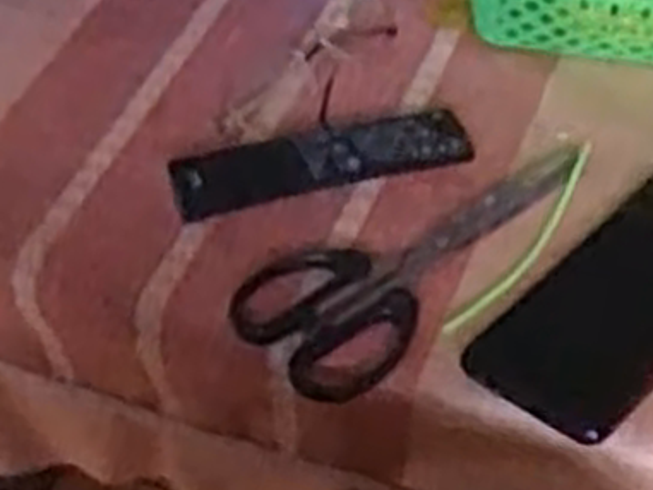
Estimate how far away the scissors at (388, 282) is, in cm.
63.2
